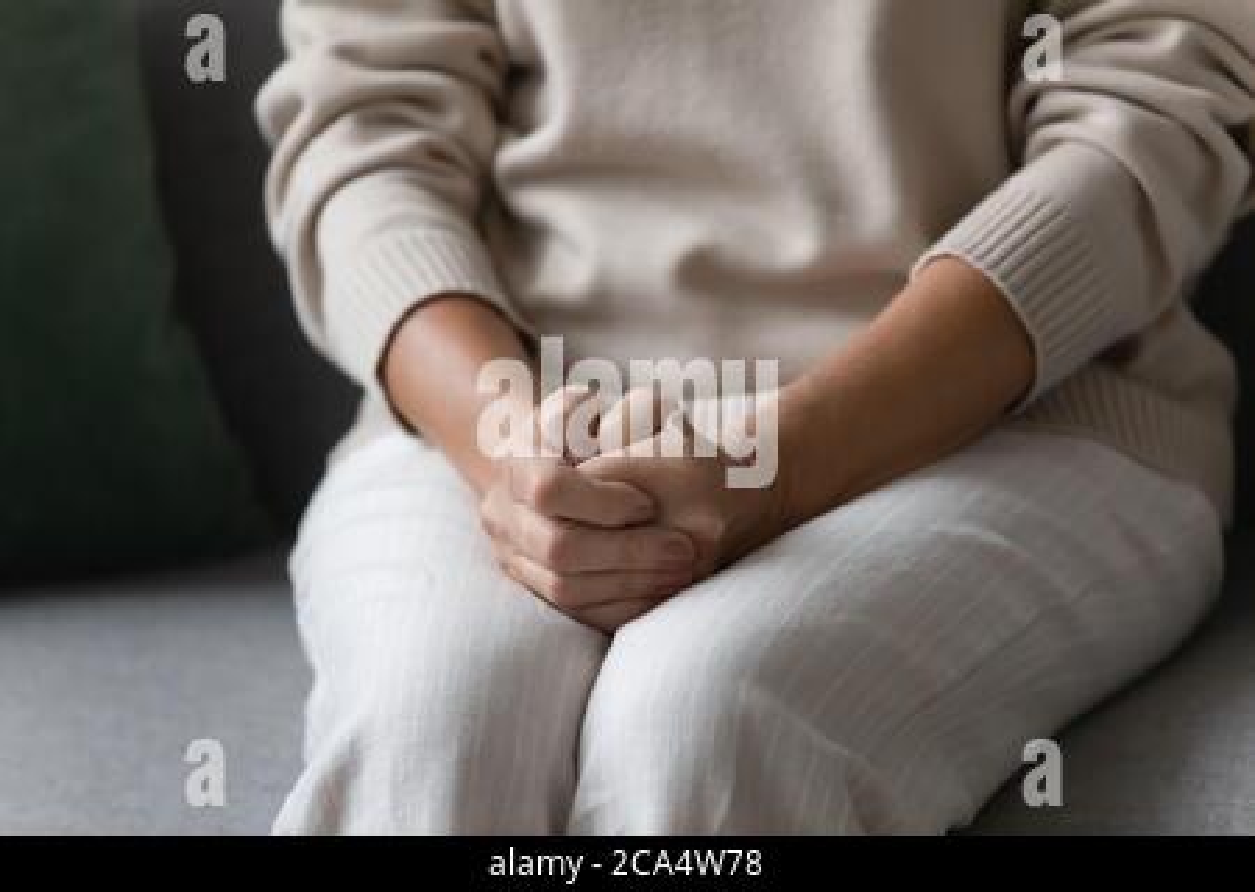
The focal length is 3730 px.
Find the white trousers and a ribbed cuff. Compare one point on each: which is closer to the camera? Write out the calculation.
White trousers: at (737, 656), depth ≈ 161.4 cm
Ribbed cuff: at (1041, 268), depth ≈ 180.7 cm
Depths: 161.4 < 180.7
Answer: white trousers
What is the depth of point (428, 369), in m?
1.85
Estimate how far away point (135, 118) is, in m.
2.10
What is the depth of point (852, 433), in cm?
176.2
